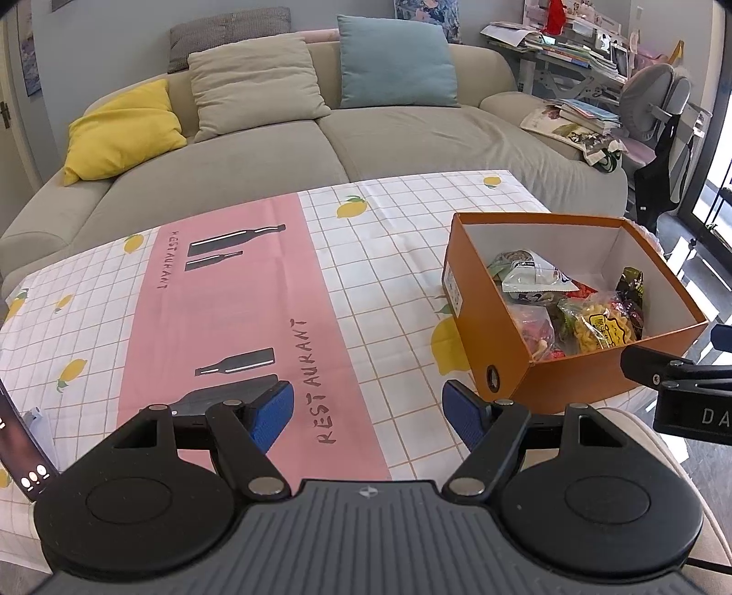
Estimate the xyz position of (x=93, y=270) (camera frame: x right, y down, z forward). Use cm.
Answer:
(-51.6, -6.6, 48.8)

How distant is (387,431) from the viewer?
0.310 metres

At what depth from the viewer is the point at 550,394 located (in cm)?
26.7

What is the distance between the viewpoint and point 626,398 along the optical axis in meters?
0.314

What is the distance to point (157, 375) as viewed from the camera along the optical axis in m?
0.346

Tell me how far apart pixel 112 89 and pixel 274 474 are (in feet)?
5.341

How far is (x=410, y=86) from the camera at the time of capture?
3.346 ft

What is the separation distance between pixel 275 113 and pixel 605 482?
111.1 cm

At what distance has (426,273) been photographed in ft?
1.518

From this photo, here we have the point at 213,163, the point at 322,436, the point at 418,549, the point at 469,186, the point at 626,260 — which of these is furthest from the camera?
the point at 213,163

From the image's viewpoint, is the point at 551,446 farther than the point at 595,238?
No

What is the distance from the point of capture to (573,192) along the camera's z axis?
0.851 meters

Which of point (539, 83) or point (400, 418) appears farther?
point (539, 83)

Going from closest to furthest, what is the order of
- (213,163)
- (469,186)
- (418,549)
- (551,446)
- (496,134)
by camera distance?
(418,549) < (551,446) < (469,186) < (213,163) < (496,134)

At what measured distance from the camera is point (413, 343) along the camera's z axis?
0.382m

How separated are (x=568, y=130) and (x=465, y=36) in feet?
2.505

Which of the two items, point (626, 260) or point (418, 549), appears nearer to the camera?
point (418, 549)

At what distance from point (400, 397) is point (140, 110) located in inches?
46.00

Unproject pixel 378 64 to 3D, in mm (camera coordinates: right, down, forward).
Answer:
(36, -843, 980)

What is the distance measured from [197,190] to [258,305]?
16.42 inches

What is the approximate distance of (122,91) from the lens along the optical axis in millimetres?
848

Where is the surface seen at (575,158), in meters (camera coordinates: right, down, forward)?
(0.664, -0.471, 0.869)

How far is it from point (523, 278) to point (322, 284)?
25.4cm
